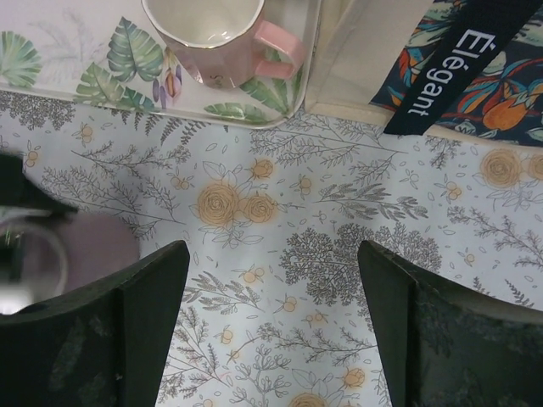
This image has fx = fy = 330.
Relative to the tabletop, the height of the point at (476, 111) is 59 mm.
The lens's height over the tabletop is 326 mm.
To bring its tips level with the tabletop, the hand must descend 177 mm.
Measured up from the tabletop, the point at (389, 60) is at 84 mm.
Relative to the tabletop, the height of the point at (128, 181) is 0 mm.
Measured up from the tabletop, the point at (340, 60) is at 80 mm.
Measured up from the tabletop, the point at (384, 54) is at 89 mm.
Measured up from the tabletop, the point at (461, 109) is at 58 mm.
